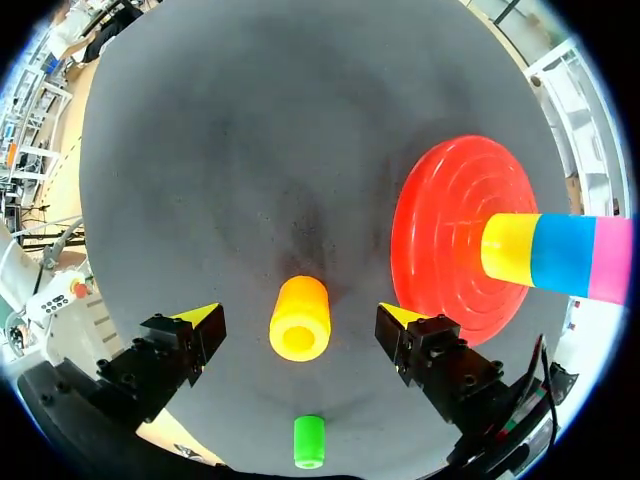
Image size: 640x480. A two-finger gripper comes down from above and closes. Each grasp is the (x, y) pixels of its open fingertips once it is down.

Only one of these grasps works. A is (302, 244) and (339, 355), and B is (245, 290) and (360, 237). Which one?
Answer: A

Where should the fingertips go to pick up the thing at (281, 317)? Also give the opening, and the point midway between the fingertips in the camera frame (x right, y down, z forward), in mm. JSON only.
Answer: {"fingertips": [[258, 302], [348, 314]], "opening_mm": 49, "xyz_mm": [-3, 40, 107]}

